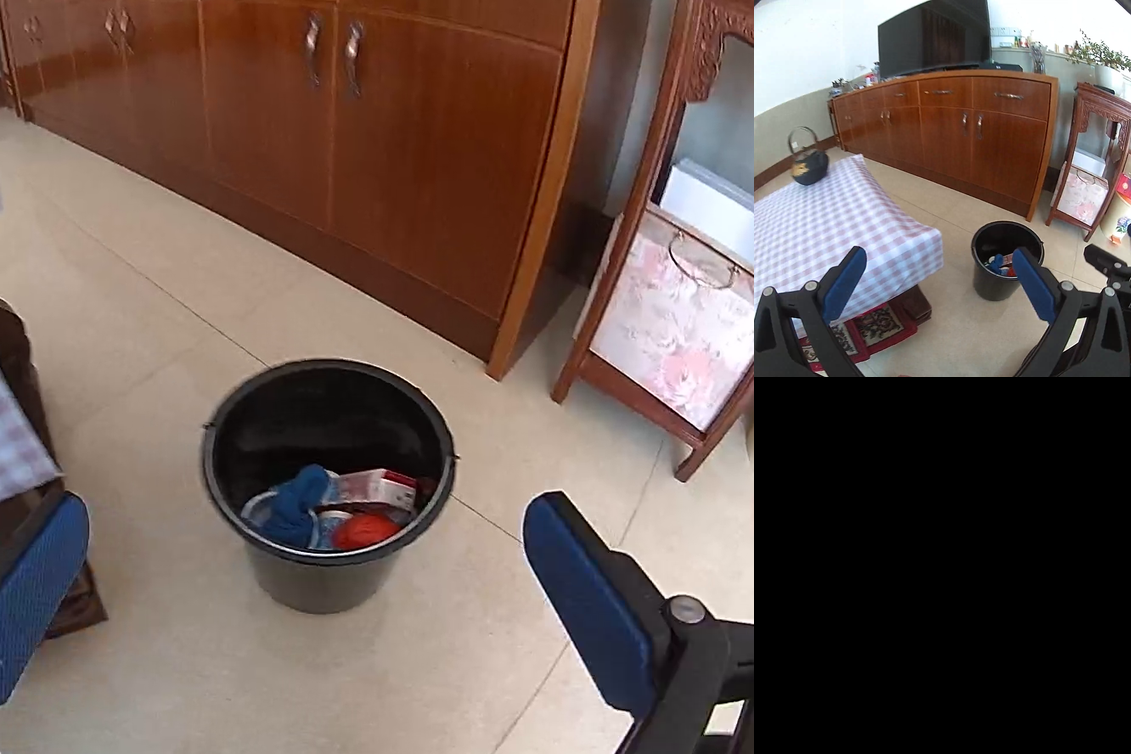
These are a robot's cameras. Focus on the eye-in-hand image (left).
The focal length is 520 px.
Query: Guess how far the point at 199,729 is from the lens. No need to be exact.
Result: 48cm, roughly.
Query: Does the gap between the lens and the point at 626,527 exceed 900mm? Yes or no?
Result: No.
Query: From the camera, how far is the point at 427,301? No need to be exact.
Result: Estimated at 95cm.
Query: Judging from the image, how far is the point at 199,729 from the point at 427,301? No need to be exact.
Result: The distance is about 78cm.
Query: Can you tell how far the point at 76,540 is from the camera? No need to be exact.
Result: Looks like 9cm.
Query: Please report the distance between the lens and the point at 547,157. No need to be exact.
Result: It's 64cm away.
